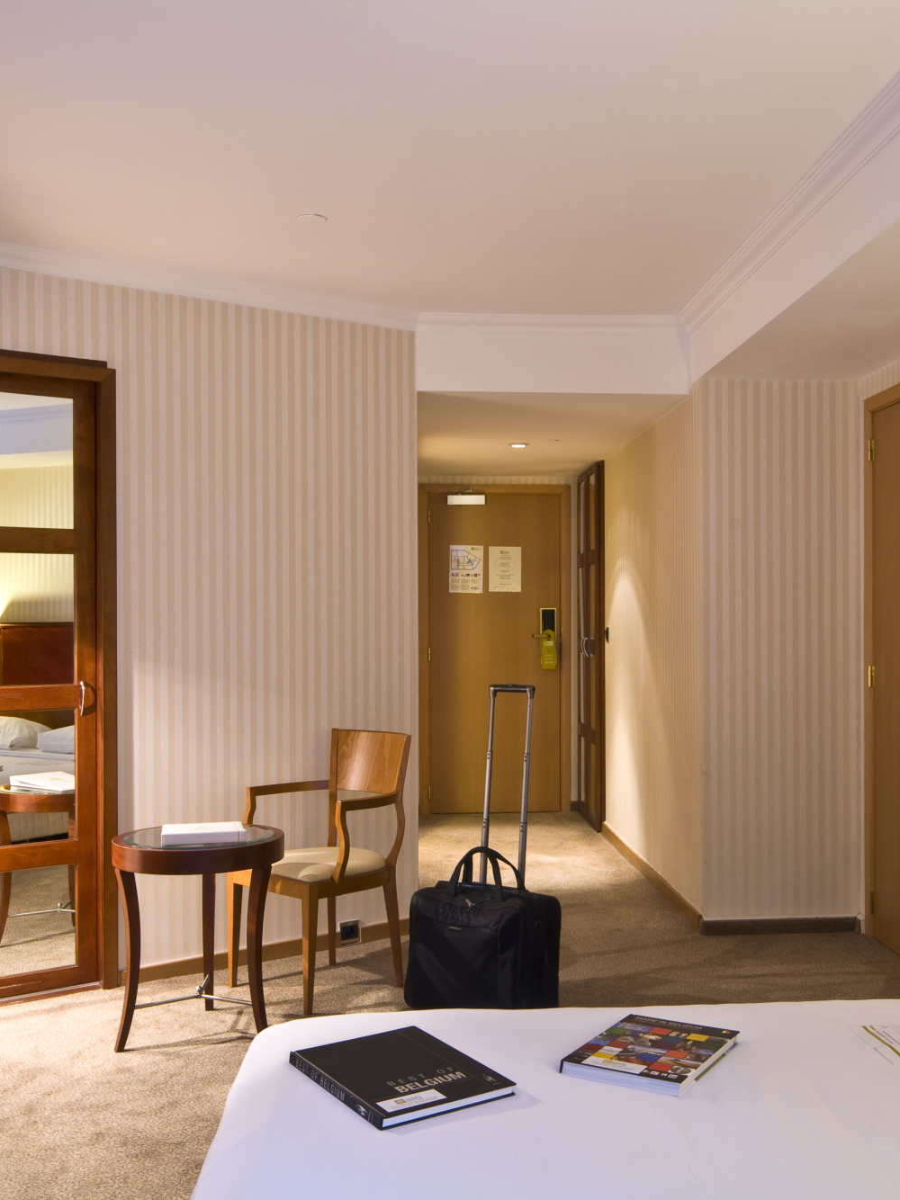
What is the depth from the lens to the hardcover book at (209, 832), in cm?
367.3
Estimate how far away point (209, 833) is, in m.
3.658
